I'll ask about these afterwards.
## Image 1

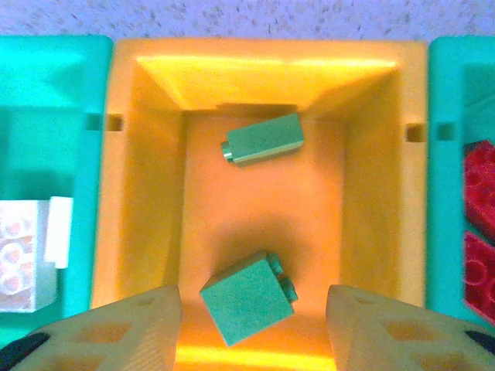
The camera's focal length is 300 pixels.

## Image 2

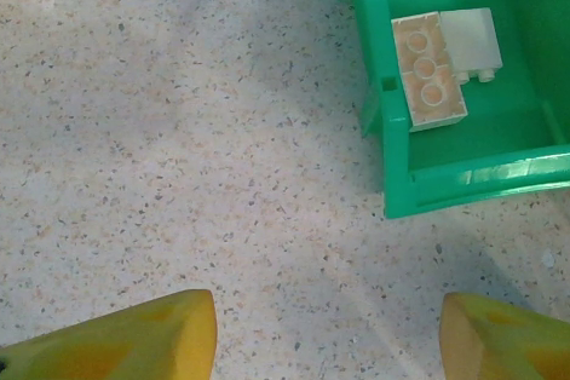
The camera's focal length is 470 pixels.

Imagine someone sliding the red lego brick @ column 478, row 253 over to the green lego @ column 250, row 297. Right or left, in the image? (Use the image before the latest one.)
left
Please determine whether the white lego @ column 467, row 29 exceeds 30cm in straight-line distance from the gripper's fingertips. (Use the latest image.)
no
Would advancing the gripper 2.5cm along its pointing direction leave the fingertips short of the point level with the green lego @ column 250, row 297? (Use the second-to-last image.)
yes
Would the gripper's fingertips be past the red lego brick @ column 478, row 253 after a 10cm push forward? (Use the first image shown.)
yes
